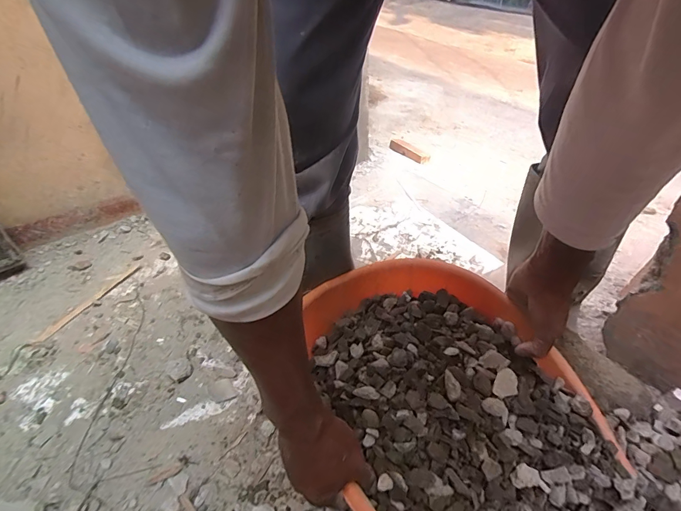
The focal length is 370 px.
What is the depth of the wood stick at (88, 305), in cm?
90.8
